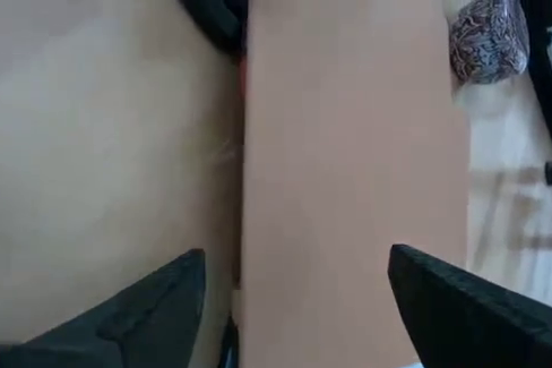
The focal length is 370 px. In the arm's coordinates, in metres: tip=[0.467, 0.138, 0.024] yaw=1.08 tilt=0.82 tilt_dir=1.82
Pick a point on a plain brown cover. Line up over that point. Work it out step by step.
Plain brown cover: pixel (317, 304)
Spot straight below the gripper: (260, 266)
Gap right in the picture: about 0.027 m
Gap up in the picture: about -0.014 m
Picture right, in the arm's axes = (cos(yaw), sin(yaw)) = (cos(1.08), sin(1.08)) = (0.471, 0.882)
Picture up, in the arm's axes = (-sin(yaw), cos(yaw)) = (-0.882, 0.471)
Move = gap right * picture right + gap up * picture up = 0.027 * (0.471, 0.882) + (-0.014) * (-0.882, 0.471) = (0.025, 0.017) m
New position = tip + move = (0.467, 0.138) + (0.025, 0.017) = (0.492, 0.155) m
Distance to move = sqrt(0.025^2 + 0.017^2) = 0.030 m
Lined up before the move (within 0.02 m)? 0.030 >= 0.02, so no
